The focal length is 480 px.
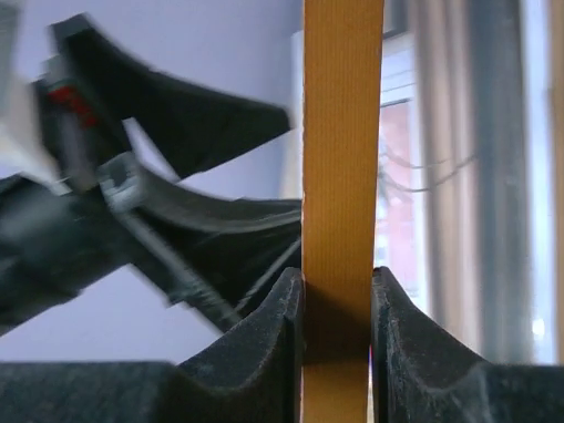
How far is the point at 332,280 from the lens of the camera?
0.428 feet

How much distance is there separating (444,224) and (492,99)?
0.112m

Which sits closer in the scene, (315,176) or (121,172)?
(315,176)

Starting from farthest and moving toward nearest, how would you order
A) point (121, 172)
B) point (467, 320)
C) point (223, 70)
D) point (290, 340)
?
point (223, 70)
point (467, 320)
point (121, 172)
point (290, 340)

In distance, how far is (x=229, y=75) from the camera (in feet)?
1.886

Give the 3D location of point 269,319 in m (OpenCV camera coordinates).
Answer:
(-0.002, 0.022, 0.099)

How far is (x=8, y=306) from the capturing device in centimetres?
20.6

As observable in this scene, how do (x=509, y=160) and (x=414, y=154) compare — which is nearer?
(x=509, y=160)

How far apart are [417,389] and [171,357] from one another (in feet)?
2.085

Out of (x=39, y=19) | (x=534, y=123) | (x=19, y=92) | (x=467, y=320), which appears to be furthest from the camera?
(x=39, y=19)

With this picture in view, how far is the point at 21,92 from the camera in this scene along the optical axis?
17.5 cm

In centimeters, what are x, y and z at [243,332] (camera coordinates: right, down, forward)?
(-0.7, 2.3, 9.4)

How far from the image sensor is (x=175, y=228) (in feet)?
0.548

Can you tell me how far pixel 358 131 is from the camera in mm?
120

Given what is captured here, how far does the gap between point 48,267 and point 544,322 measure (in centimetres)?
32.7

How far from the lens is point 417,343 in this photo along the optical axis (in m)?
0.083

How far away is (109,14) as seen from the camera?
0.495 m

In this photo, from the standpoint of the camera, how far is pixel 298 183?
590mm

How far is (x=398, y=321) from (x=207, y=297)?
0.346 feet

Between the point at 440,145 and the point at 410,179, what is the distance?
0.045 meters

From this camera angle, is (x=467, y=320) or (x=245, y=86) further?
(x=245, y=86)

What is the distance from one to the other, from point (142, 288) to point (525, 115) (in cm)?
46.4

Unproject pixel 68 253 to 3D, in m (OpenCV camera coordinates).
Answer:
(-0.083, 0.017, 0.201)
